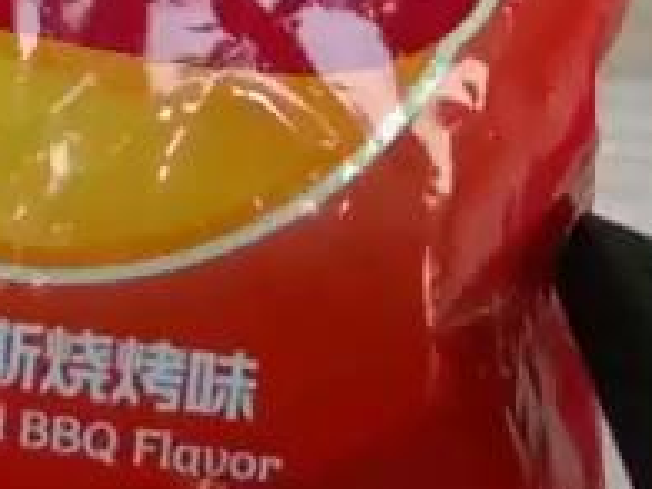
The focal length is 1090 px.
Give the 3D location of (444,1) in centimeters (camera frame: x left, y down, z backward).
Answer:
(-1.1, -2.5, -12.3)

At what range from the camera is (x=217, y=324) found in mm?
112

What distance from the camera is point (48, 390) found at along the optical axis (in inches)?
4.27

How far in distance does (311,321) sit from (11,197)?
0.033 meters

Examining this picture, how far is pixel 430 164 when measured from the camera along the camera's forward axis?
11.9 centimetres

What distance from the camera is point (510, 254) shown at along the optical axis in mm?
122

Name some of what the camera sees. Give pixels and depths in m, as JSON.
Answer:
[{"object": "bag", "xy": [131, 81], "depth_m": 0.114}]

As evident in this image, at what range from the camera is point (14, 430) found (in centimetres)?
10.8

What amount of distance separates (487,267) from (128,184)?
0.126 feet

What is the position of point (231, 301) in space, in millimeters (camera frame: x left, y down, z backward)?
(10, 6, -113)

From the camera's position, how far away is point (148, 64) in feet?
0.376

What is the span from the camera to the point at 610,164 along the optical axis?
19.9 cm

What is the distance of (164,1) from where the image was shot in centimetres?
11.6

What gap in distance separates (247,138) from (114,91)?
0.015 metres

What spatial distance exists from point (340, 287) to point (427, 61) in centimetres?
2.6
